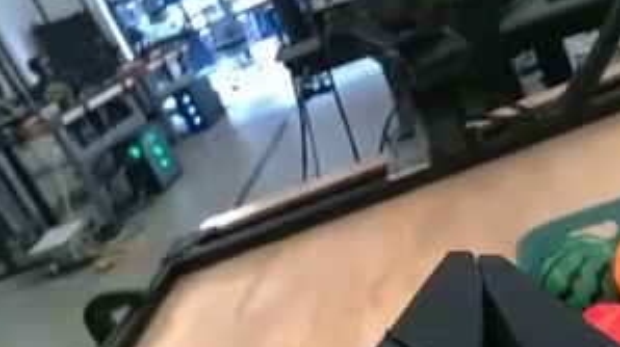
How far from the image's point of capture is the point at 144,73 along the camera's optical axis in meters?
5.012

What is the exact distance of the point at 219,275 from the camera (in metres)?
0.780

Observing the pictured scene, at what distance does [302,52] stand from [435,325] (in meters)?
1.221

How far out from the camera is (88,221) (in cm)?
417.8

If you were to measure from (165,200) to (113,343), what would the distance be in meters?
3.960

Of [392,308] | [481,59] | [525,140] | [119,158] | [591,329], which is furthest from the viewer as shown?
[119,158]

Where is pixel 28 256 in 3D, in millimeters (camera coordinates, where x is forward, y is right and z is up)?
(4152, -1582, -477)

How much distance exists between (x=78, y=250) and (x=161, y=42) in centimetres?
178.9

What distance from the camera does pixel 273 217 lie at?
845 mm

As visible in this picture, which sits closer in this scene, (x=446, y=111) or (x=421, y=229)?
(x=421, y=229)

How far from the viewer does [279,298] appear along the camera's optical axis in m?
0.651

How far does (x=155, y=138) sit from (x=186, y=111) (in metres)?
0.565

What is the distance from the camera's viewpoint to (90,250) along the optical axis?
13.423ft

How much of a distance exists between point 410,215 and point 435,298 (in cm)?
61.5

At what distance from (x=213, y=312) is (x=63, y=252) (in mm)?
3655

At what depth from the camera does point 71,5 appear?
16.761ft

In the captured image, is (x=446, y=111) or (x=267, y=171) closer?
(x=446, y=111)

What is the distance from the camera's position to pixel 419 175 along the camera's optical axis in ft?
2.470

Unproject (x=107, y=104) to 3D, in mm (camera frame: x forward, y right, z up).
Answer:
(4894, -1358, 471)

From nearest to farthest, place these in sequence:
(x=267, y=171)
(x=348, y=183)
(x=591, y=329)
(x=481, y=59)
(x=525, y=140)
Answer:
1. (x=591, y=329)
2. (x=525, y=140)
3. (x=348, y=183)
4. (x=481, y=59)
5. (x=267, y=171)

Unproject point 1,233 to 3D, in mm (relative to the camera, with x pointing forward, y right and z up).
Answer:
(4182, -1739, -346)

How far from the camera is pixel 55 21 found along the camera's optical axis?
4.867m
